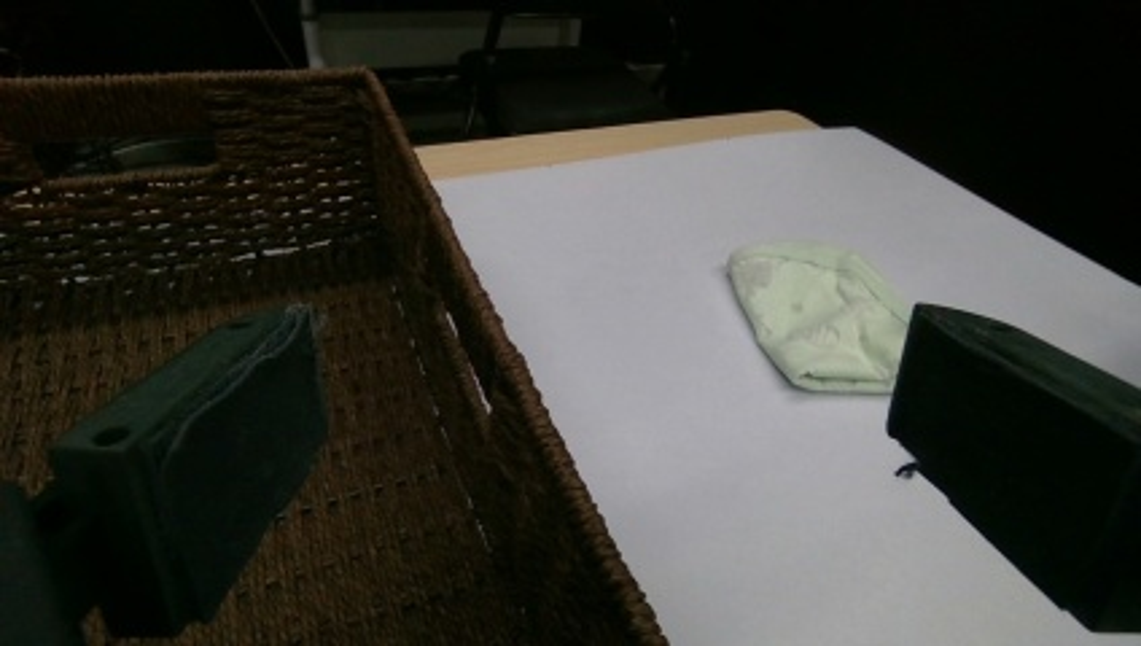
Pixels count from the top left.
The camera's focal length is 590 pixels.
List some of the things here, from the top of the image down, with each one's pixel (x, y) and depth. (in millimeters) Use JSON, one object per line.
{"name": "black chair", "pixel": [628, 52], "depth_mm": 1942}
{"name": "brown wicker basket", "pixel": [141, 216], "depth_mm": 321}
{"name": "light green cloth", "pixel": [822, 313], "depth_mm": 381}

